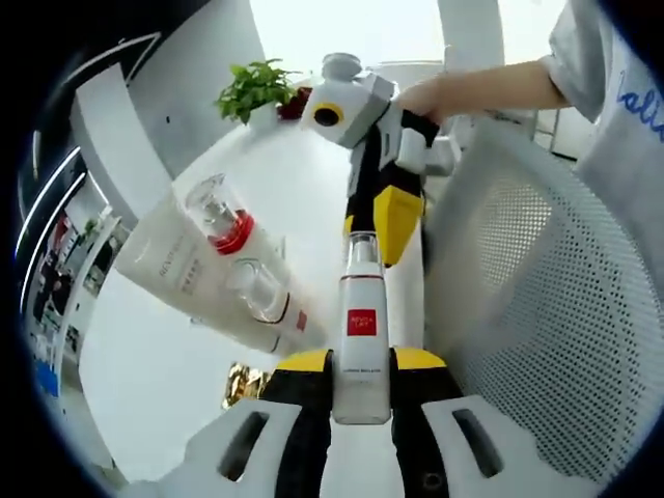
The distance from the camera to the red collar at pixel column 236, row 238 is 14.3 cm.
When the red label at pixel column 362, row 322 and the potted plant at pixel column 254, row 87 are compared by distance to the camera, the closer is the red label.
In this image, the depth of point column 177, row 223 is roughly 9.8 cm.
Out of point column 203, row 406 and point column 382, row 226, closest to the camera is point column 382, row 226.
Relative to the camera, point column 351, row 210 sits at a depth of 18.8 cm.
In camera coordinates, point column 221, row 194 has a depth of 13.2 cm.
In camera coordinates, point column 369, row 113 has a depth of 15.8 cm.
